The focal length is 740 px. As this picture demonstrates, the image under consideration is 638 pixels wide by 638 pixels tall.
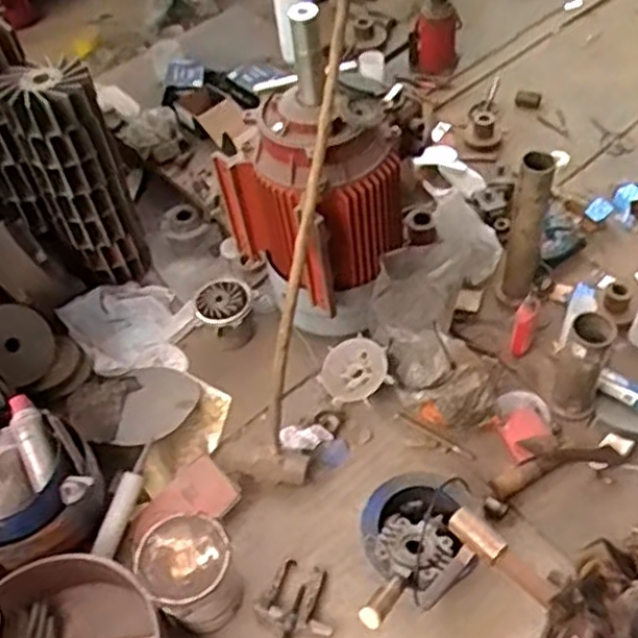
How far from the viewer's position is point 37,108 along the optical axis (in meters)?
1.541

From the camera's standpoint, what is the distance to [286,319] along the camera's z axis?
5.002 feet

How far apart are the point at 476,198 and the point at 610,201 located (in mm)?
387

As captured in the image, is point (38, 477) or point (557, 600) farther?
point (38, 477)

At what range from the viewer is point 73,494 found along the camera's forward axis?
4.925 feet

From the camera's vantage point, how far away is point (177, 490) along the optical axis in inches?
65.19

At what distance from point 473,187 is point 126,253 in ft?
3.224

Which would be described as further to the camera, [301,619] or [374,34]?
[374,34]

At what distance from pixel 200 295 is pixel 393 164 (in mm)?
582

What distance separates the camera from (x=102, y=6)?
240.6 centimetres

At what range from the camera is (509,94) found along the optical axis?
94.28 inches

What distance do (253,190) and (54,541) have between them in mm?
858

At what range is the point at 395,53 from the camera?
8.611 ft

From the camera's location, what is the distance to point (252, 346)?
74.06 inches

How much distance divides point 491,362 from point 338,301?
400 mm

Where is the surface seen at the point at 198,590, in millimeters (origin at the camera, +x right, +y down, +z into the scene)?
(-223, 502, 1368)

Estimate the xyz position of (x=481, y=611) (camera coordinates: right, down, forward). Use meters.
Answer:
(0.318, 0.574, 1.453)

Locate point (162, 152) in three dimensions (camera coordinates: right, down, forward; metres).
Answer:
(-0.441, -0.467, 2.099)

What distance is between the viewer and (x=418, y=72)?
252.4cm

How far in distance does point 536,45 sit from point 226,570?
81.39 inches

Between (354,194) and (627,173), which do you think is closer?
(354,194)

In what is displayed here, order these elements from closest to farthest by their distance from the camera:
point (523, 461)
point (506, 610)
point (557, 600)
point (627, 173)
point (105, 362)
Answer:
1. point (557, 600)
2. point (506, 610)
3. point (523, 461)
4. point (105, 362)
5. point (627, 173)

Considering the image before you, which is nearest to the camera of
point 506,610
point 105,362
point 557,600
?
point 557,600
